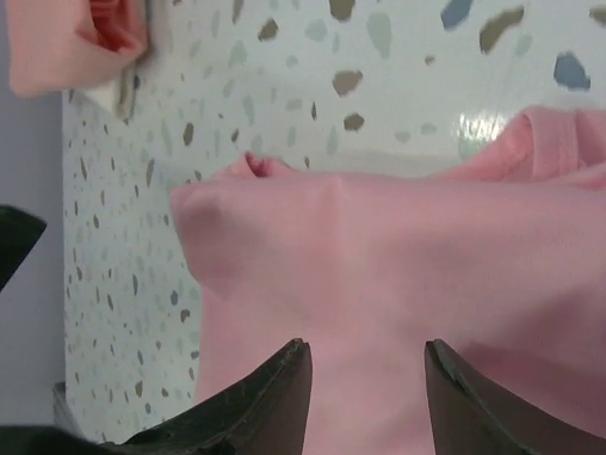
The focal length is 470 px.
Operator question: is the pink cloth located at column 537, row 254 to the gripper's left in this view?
No.
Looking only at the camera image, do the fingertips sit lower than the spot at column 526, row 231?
Yes.
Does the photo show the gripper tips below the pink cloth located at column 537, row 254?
Yes.
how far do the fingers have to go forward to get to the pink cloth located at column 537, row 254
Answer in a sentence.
Along the tool axis, the pink cloth located at column 537, row 254 sits beyond the tool tip by 1.5 cm.
